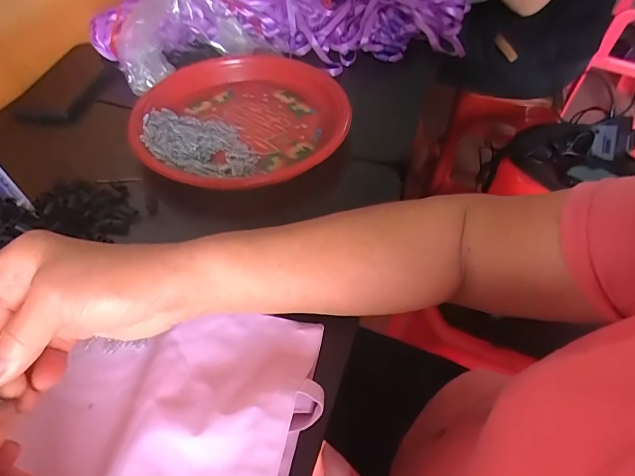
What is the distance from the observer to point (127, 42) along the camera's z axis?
51.1 cm

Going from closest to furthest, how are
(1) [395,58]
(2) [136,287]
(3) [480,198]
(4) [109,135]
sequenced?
(2) [136,287]
(3) [480,198]
(4) [109,135]
(1) [395,58]

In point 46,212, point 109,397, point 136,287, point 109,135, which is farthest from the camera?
point 109,135

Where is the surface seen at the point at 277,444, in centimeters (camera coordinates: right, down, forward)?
(-2.4, 12.5, 26.0)

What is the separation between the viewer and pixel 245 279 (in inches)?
10.85

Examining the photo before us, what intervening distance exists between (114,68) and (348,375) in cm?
50.4

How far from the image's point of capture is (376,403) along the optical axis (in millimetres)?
542

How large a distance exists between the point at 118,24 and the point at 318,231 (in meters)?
0.422

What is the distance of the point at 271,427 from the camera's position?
0.265 metres

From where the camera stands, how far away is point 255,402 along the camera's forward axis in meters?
0.276

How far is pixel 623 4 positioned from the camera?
60.51 inches

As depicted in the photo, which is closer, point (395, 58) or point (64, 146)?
point (64, 146)

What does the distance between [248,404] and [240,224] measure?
21.9cm

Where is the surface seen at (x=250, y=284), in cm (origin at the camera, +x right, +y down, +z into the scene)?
(-4.3, 3.0, 27.6)

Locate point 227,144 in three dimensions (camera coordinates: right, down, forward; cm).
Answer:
(-9.9, -10.3, 47.2)

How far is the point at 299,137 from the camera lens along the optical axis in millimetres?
484

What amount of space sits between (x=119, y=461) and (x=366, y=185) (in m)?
0.344

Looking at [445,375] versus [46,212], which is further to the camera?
[445,375]

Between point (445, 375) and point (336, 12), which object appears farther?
point (336, 12)

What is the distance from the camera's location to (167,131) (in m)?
0.464

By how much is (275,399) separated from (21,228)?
266mm

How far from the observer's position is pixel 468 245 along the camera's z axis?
0.313m

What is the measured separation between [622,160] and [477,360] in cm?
56.5
